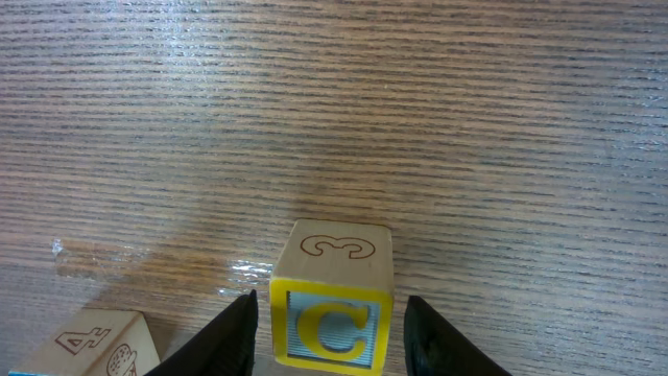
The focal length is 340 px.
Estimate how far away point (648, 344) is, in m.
0.109
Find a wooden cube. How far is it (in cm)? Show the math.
Location: (332, 277)
Opposite edges: (270, 291), (392, 302)
Size in the image = √((392 − 270)² + (302 − 291)²) = 122 px
Real size ≈ 2.9 cm
Distance from the camera = focal length × real size ÷ size in the image = 340 × 2.9 ÷ 122 = 8.1 cm
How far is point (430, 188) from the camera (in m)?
0.098
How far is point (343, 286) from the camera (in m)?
0.079
